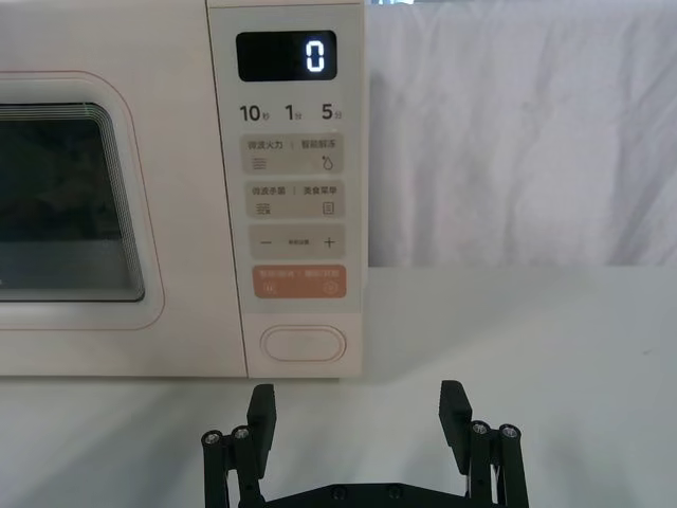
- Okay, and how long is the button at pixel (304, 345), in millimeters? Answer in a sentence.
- In real life, the button at pixel (304, 345) is about 57 mm long.
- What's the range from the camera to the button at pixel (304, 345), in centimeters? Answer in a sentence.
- The button at pixel (304, 345) is at a depth of 28.2 cm.
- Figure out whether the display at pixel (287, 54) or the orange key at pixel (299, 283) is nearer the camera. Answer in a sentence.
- Of the orange key at pixel (299, 283) and the display at pixel (287, 54), nearest the camera position is the display.
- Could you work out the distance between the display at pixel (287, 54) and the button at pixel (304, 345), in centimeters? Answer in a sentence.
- Taking depth into account, the display at pixel (287, 54) and the button at pixel (304, 345) are 17.8 cm apart.
